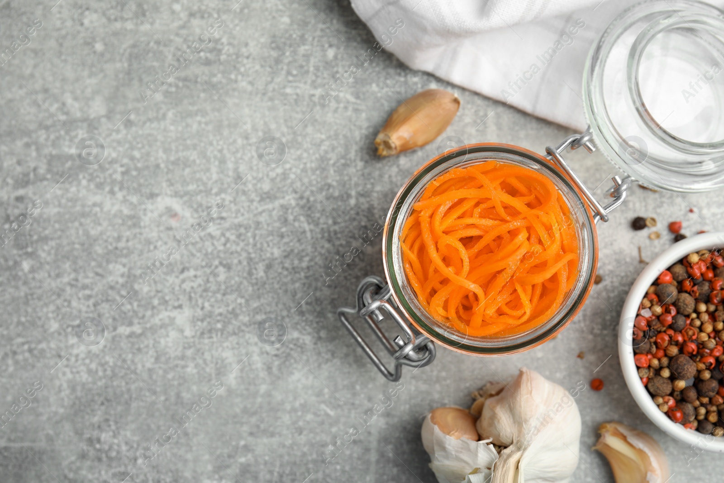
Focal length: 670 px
Side to side, the width of the garlic clove at (417, 121) is about 2 cm.
Side to side, the width of the jar glass rim at (410, 296) is about 9 cm.
Of the garlic clove at (417, 121) and the jar glass rim at (410, 296), the one farther from the camera is the garlic clove.
In the real scene, the garlic clove at (417, 121) and the metal clamp latch on jar at (373, 316) are separated by 9 cm, point to point.
Lengthwise, the garlic clove at (417, 121) comes in at around 4 cm.
The distance between the lens and the metal clamp latch on jar at (373, 316) is 31 cm.
